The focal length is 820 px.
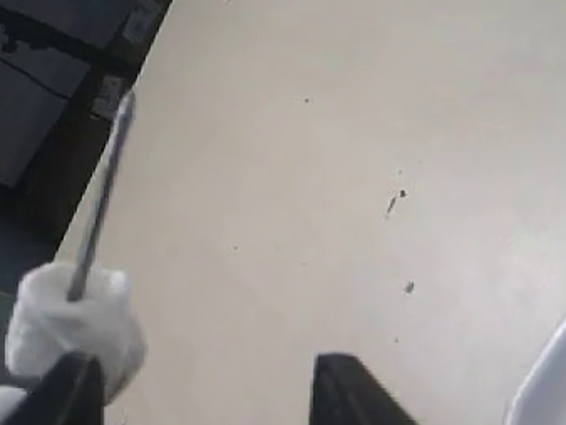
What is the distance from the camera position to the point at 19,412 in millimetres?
95

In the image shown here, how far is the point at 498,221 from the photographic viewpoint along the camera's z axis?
34.0cm

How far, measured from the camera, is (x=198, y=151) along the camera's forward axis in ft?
2.15

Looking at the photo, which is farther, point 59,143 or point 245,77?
point 59,143

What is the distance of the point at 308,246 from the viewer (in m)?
0.46

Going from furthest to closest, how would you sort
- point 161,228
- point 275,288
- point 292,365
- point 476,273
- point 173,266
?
point 161,228
point 173,266
point 275,288
point 292,365
point 476,273

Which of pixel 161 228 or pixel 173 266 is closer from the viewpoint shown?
pixel 173 266

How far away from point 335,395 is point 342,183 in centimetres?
35.0

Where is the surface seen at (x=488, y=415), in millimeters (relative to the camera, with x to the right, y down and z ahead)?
(73, 73, 308)

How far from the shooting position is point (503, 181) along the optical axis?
34.5cm

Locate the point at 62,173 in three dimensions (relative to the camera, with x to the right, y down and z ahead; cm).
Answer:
(-52.3, -9.3, 192.5)

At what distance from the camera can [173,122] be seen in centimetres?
73.5

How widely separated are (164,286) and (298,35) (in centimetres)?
20.9

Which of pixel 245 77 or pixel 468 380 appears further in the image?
pixel 245 77

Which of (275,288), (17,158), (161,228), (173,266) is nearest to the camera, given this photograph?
(275,288)

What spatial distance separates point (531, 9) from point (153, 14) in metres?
1.63

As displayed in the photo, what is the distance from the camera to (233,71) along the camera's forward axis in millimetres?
651

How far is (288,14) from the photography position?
1.961 ft

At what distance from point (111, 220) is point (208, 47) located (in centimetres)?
19.5

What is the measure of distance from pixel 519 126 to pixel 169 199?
375 mm

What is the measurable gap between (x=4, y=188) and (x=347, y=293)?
1.76 metres

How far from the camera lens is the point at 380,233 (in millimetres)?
404

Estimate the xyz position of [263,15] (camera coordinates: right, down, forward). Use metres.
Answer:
(-0.015, -0.154, 0.642)
